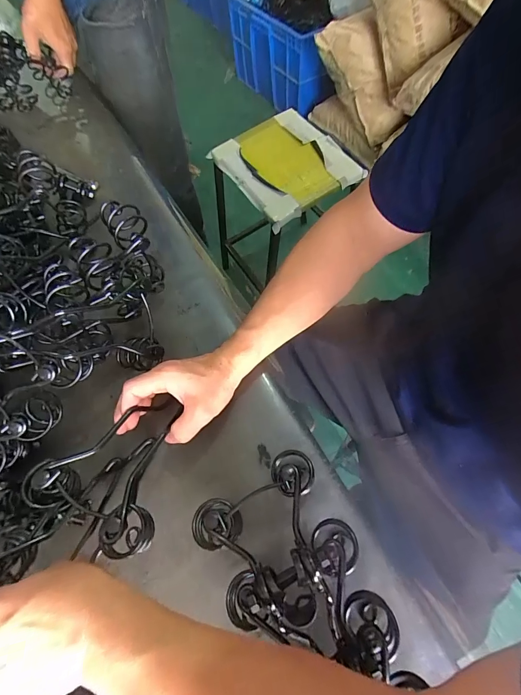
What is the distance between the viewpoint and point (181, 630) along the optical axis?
239 millimetres

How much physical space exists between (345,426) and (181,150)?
37.85 inches

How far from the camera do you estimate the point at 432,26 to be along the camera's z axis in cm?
104.0

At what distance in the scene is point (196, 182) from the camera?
53.39 inches

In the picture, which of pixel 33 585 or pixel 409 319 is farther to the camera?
pixel 409 319

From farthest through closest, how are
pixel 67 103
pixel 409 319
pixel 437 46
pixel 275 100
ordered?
pixel 275 100 > pixel 437 46 > pixel 67 103 > pixel 409 319

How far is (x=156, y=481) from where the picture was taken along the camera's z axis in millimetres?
404

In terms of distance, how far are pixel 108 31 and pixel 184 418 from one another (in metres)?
0.784

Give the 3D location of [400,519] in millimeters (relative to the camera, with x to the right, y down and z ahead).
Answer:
(183, 224, 468)

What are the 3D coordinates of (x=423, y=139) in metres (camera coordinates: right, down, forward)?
(0.138, -0.176, 0.280)

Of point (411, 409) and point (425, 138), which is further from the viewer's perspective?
point (411, 409)

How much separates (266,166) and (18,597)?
922mm

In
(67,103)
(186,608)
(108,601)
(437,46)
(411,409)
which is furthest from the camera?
(437,46)

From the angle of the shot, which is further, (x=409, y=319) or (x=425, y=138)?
(x=409, y=319)

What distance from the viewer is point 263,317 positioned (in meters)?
0.395

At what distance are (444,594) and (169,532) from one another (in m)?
0.332

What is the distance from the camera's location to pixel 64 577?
272 millimetres

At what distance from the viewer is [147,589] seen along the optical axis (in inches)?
14.22

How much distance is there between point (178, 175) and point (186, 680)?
3.836 feet

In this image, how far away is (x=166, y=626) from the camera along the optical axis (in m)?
0.243

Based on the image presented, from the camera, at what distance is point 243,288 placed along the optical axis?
1372 millimetres

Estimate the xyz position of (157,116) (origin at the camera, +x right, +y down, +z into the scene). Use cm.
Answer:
(-28.0, -62.9, 88.2)

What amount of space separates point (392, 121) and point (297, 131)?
2.102 feet
